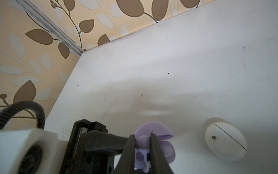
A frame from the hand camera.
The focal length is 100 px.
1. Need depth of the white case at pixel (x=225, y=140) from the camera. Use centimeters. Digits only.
14.5
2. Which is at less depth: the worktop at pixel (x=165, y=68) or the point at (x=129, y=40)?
worktop at pixel (x=165, y=68)
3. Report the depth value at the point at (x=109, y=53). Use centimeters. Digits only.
46.4
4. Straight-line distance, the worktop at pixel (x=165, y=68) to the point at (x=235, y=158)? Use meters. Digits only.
0.214
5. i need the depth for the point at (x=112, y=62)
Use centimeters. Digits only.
41.7
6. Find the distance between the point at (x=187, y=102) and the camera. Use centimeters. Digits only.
21.3
